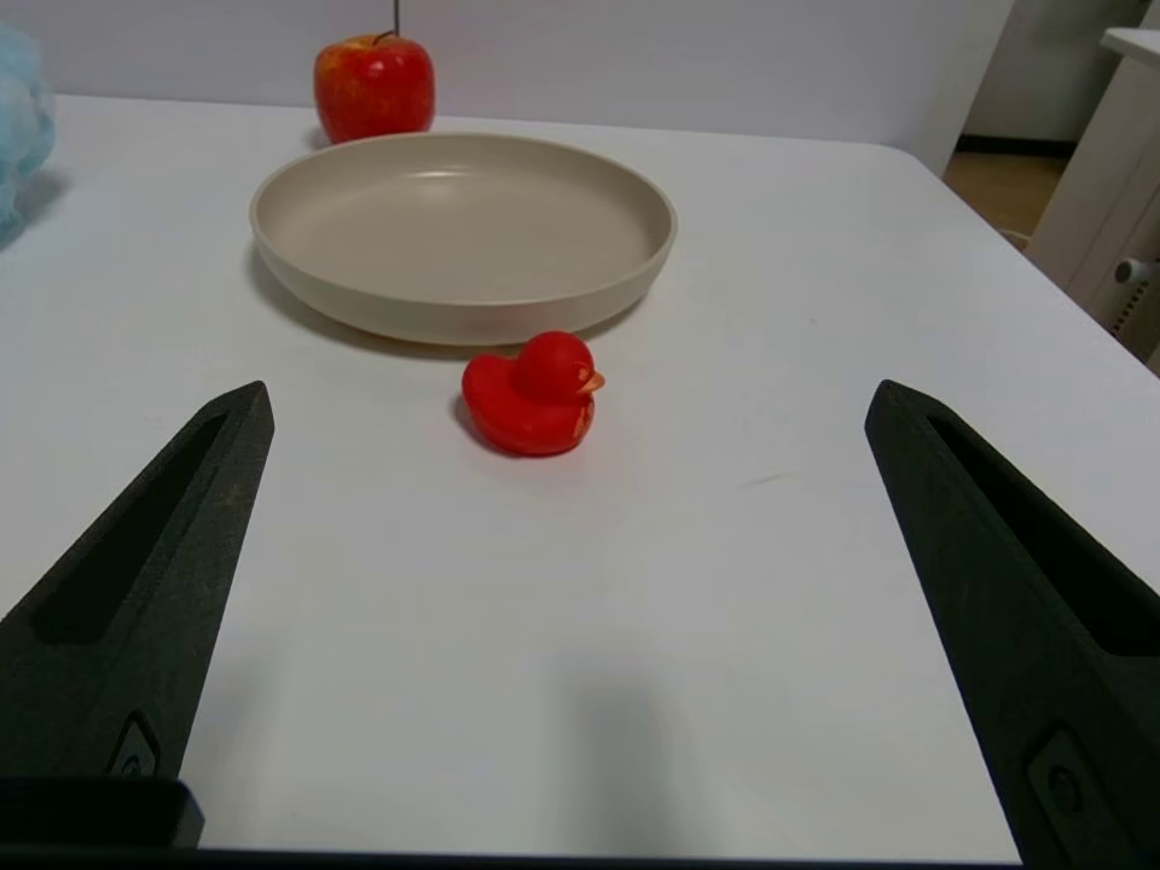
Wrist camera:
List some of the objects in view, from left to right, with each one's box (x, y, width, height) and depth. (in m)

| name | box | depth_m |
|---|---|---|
| beige plate | [250, 133, 425, 213] | 0.428 |
| red apple | [314, 33, 120, 110] | 0.485 |
| red rubber duck | [462, 331, 143, 126] | 0.280 |

